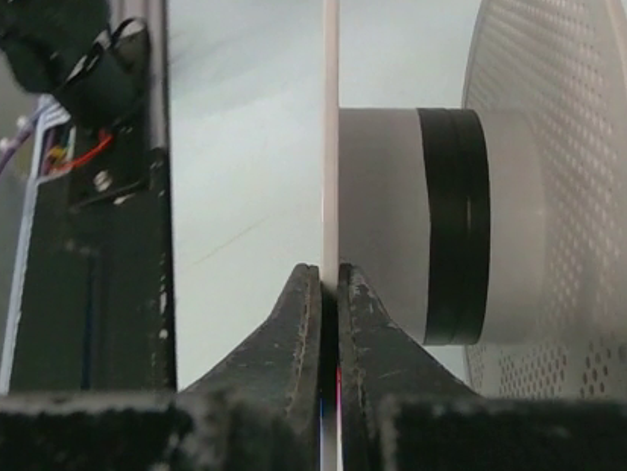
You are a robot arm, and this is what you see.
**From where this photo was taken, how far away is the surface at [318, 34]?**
Looks like 567 millimeters.

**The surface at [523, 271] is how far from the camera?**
Around 181 millimeters.

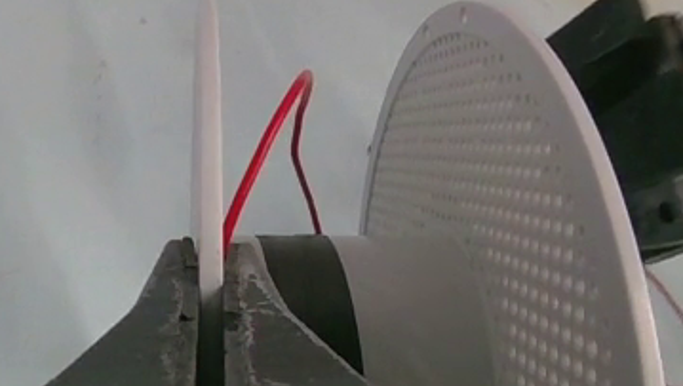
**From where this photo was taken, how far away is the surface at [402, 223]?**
Looks like 214 millimeters.

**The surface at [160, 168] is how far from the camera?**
Around 494 millimeters.

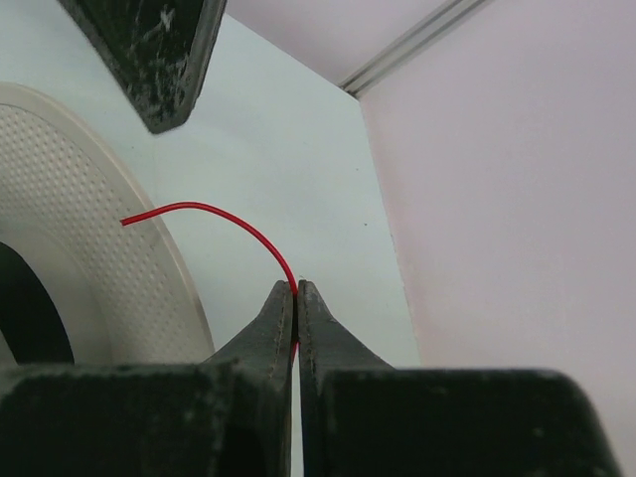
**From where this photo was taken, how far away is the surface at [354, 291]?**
Looks like 549 millimeters.

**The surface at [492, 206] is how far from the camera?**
Around 603 millimeters.

